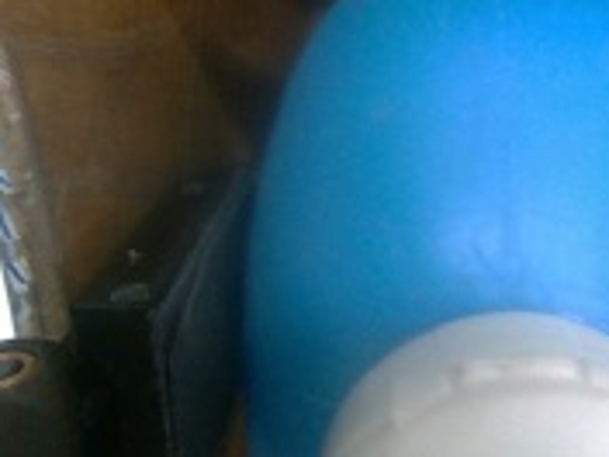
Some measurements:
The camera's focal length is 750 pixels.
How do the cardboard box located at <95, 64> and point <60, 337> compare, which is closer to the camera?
point <60, 337>
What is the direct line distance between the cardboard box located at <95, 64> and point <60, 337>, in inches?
1.4 inches
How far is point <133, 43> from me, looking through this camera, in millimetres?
101 millimetres
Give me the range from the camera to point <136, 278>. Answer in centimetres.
7.4 centimetres
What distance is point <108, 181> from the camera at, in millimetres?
80 millimetres
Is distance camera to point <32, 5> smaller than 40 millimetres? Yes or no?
no
